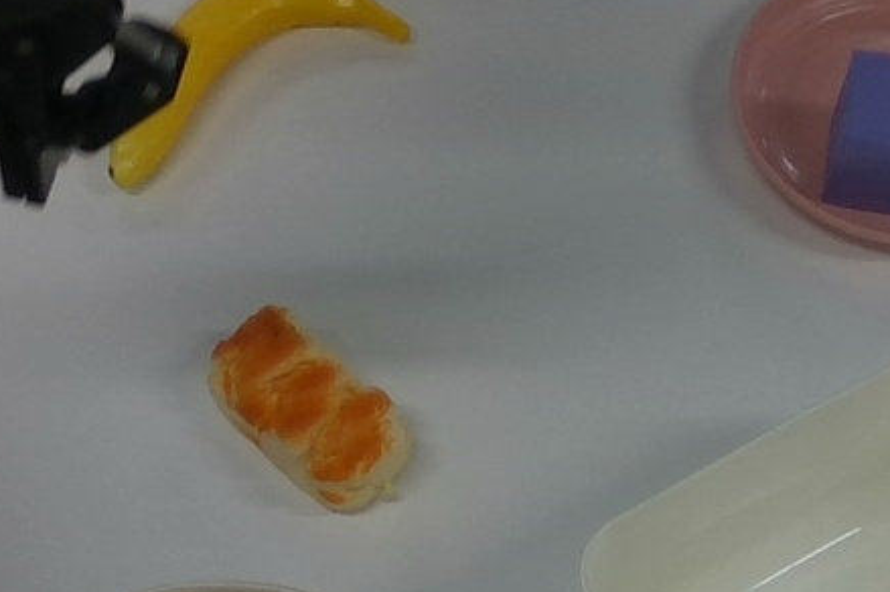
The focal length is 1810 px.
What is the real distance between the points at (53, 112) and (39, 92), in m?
0.029
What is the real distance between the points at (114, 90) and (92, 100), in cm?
2.7
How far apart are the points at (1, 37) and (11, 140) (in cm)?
6.4
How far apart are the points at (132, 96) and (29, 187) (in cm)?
8.3
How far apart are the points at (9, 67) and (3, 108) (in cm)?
4.5
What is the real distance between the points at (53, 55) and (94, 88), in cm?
4.0
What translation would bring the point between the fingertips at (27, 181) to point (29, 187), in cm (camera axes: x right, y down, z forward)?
0.5, 0.5, -1.4
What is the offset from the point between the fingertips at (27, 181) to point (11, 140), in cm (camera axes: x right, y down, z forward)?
0.2, -1.0, -3.1
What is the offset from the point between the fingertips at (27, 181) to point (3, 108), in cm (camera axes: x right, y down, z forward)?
0.2, -1.9, -4.2
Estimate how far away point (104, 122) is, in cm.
65.9
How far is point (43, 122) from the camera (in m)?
0.665
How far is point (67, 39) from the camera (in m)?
0.624
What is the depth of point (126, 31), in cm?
63.0
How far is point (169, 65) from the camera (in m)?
0.640
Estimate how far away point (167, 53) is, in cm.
64.1
